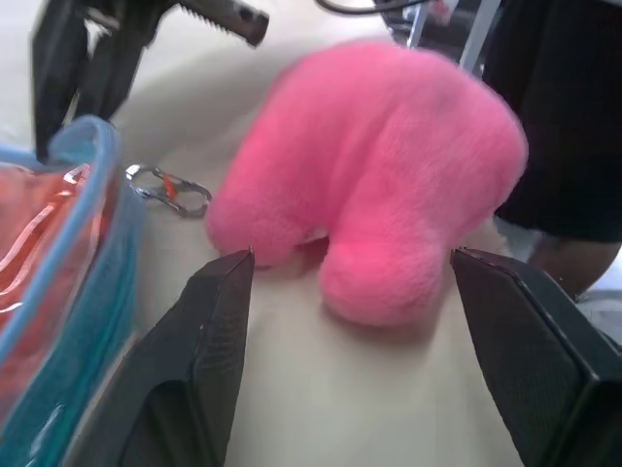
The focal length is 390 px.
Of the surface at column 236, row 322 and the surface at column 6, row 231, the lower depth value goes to the surface at column 236, row 322.
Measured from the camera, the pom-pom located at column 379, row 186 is 11 centimetres away.
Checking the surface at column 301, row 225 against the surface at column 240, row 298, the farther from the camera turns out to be the surface at column 301, row 225.
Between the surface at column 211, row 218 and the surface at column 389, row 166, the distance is 6 centimetres.
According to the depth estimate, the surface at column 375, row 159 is 11 centimetres from the camera.
